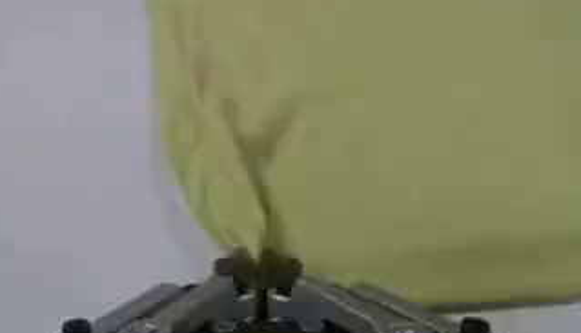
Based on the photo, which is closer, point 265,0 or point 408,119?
point 408,119

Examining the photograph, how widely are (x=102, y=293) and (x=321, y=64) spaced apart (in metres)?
0.192

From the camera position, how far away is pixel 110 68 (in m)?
0.348

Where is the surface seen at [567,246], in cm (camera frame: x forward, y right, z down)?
(25.8, 11.0, 3.1)

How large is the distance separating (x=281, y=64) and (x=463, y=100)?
10.3 centimetres

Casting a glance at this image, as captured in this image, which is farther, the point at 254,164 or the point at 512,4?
the point at 512,4

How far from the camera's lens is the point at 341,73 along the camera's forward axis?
0.351 meters

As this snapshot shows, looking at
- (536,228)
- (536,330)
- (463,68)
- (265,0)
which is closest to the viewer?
(536,330)

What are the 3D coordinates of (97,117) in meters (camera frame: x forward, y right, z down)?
(0.311, -0.103, -0.026)

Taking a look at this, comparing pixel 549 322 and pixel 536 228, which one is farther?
pixel 536 228

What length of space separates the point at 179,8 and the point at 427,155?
20.2 centimetres

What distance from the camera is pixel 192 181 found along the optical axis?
0.891 feet

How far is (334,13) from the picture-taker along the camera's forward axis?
408 mm

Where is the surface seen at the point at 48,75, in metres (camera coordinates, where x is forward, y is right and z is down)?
(0.340, -0.144, -0.054)

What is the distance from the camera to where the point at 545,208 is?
274 mm

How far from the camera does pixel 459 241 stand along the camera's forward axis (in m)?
0.255

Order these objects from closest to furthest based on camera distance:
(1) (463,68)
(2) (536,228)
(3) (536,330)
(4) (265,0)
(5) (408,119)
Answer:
(3) (536,330) → (2) (536,228) → (5) (408,119) → (1) (463,68) → (4) (265,0)

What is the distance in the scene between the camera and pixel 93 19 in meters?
0.397

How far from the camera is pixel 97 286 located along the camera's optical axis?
0.227 m

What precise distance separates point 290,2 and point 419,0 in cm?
9.2

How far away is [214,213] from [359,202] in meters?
0.064

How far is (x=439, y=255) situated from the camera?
24.7 centimetres

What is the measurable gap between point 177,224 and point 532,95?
0.689 feet
